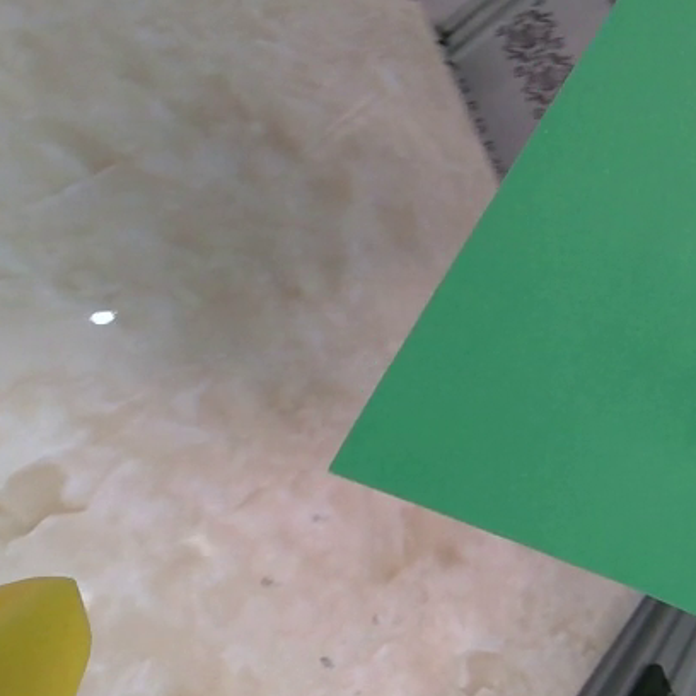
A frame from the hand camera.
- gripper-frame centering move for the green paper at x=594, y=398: Right 59 millimetres and down 32 millimetres.
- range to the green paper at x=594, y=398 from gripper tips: 141 millimetres.
